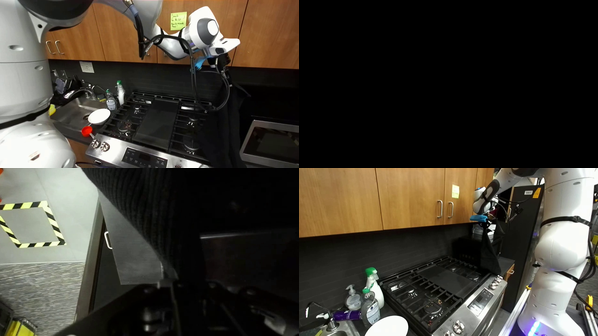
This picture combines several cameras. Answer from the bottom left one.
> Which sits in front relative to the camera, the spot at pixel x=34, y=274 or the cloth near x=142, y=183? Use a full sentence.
Of the cloth near x=142, y=183 and the spot at pixel x=34, y=274, the one nearer the lens is the cloth near x=142, y=183.
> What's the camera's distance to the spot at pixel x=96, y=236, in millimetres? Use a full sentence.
From the lens, the spot at pixel x=96, y=236 is about 1276 mm away.
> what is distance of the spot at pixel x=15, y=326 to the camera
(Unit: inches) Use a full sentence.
Along the camera's viewing axis, the spot at pixel x=15, y=326 is 129 in out.
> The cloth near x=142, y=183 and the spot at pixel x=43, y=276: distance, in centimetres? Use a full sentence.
The distance of the cloth near x=142, y=183 from the spot at pixel x=43, y=276 is about 272 cm.
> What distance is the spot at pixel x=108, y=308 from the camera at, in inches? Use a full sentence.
The distance from the camera to the spot at pixel x=108, y=308 is 4 in.
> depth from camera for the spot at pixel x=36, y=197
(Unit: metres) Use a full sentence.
From the lens, the spot at pixel x=36, y=197 is about 1.75 m away.
